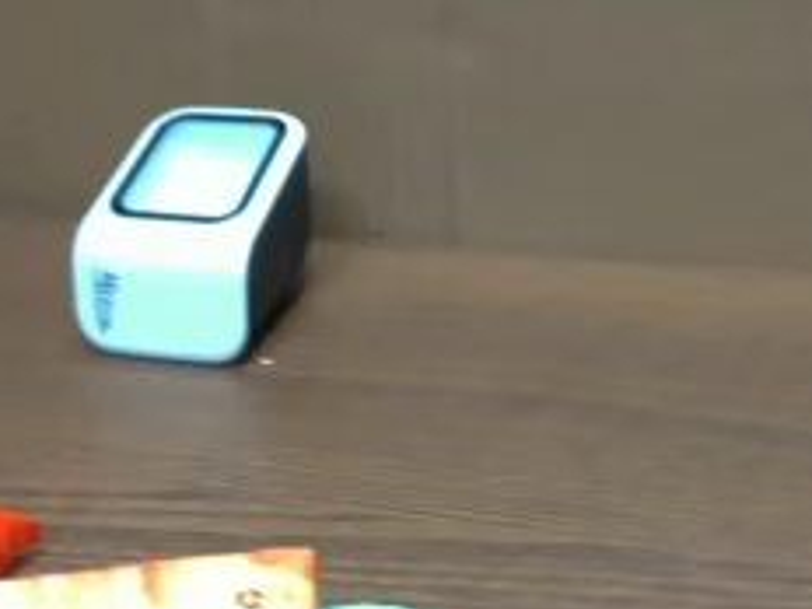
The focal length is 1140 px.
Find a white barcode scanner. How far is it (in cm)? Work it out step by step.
Position in the image: (187, 257)
Endpoints: (78, 236), (309, 236)
Size in pixels = 309 - 78 = 231 px
True size ≈ 11.4 cm
Depth = focal length * true size / size in pixels = 1140 * 11.4 / 231 = 56.3 cm
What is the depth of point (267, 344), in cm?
55.3
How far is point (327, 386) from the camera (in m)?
0.516
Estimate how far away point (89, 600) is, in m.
0.190
